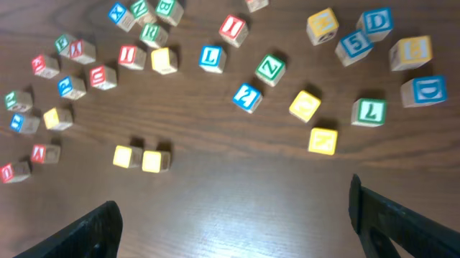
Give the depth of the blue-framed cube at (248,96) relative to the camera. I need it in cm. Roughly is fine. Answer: ~33 centimeters.
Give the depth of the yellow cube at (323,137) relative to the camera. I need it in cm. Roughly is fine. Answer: ~30 centimeters.
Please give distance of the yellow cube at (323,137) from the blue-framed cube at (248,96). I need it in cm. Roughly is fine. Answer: ~11 centimeters.
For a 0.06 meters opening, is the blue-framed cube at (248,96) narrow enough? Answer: Yes.
